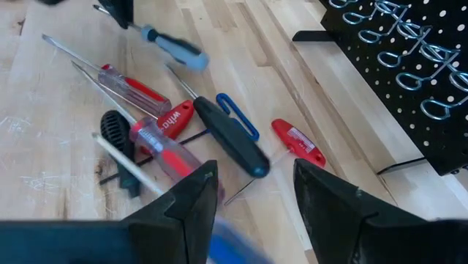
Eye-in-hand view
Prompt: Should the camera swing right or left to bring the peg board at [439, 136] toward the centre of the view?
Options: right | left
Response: right

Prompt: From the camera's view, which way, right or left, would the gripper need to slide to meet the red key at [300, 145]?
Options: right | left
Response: right

